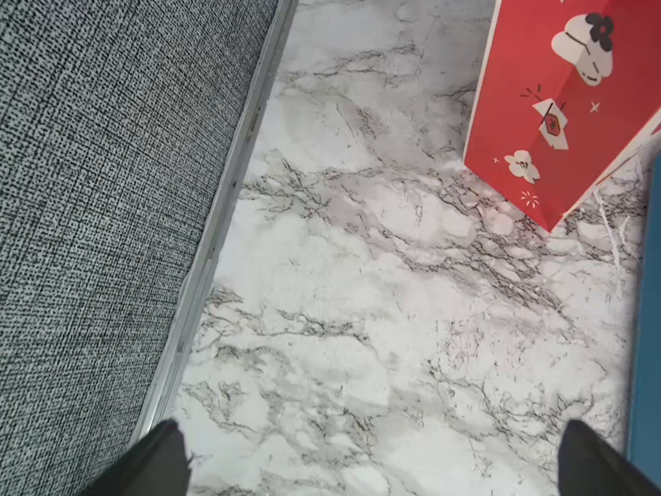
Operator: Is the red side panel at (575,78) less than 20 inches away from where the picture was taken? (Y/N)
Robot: Y.
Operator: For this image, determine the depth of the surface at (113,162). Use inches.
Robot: Somewhere near 14.9 inches.
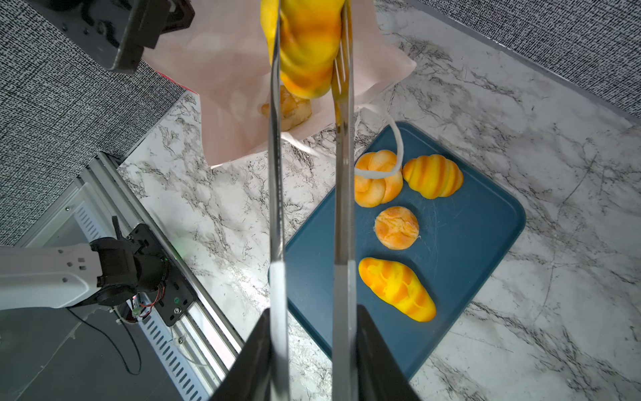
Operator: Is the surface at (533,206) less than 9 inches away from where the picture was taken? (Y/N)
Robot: N.
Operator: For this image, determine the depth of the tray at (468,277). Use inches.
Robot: Somewhere near 14.2 inches.
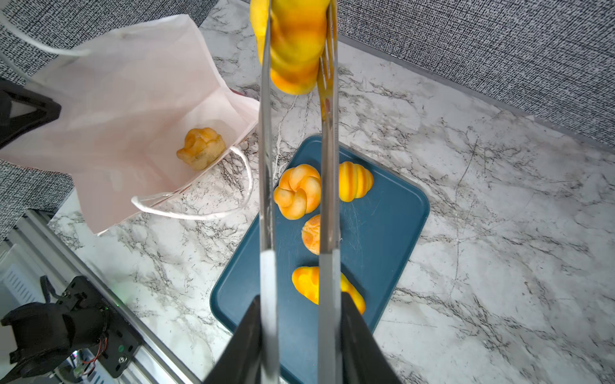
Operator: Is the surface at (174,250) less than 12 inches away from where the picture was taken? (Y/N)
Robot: N.
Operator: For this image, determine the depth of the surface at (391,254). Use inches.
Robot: Somewhere near 15.1 inches.
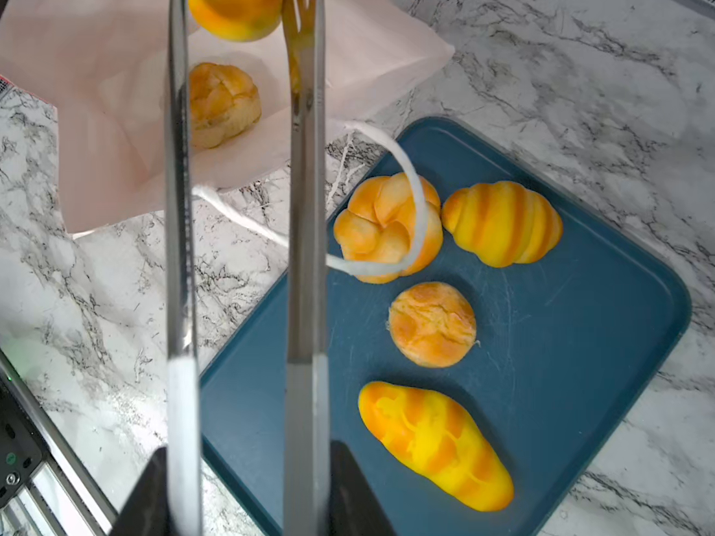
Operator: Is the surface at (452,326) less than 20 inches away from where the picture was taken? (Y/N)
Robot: Y.
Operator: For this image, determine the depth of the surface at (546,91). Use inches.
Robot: Somewhere near 18.8 inches.
